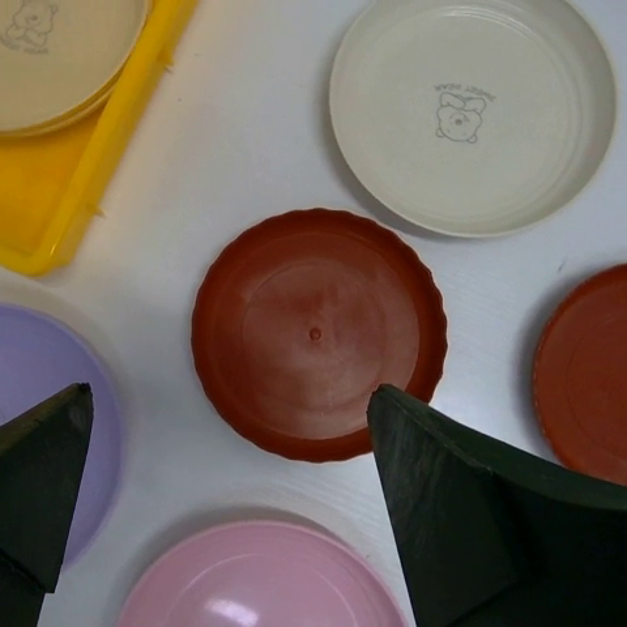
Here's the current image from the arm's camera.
I need to center on the round cream plastic plate at (474, 105). Shift left or right? Return JSON.
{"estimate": "right"}
In the direction the fingers point, how far is the round cream plastic plate at (474, 105) ahead of the jaws? I need it in millimeters. No need to be exact. Return JSON.
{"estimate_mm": 283}
Going 500 mm along the direction the fingers point: short of the bright yellow low-walled plastic bin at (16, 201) still? Return JSON.
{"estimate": false}
how much left or right till im lined up with the bright yellow low-walled plastic bin
I need it in millimeters. No need to be exact. Return JSON. Use signs: + is right.
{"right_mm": -163}
